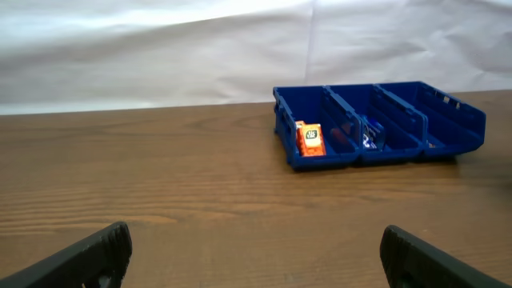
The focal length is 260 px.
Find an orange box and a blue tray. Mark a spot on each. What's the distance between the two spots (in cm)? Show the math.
Orange box: pixel (310, 136), depth: about 40.0 cm
Blue tray: pixel (434, 126), depth: about 46.7 cm
Offset in the image plane: about 24.4 cm
Depth offset = 46.7 - 40.0 = 6.7 cm
Total distance = sqrt(offset in the image plane^2 + depth offset^2) = sqrt(24.4^2 + 6.7^2) = 25.3 cm
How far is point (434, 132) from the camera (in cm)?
46.9
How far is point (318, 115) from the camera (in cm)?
50.3
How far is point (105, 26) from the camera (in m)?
0.504
